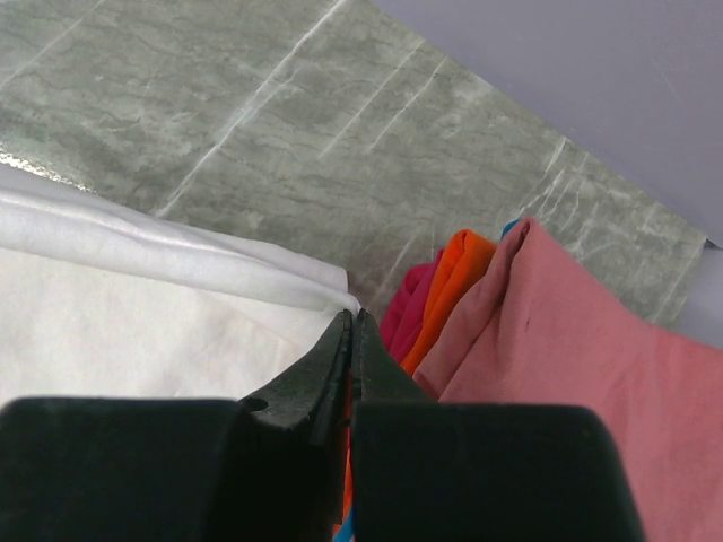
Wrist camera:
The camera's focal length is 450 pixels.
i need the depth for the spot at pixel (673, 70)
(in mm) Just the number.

209

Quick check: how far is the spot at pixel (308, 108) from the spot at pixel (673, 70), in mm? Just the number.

177

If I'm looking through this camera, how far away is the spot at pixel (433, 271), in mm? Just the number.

228

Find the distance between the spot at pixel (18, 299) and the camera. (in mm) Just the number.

186

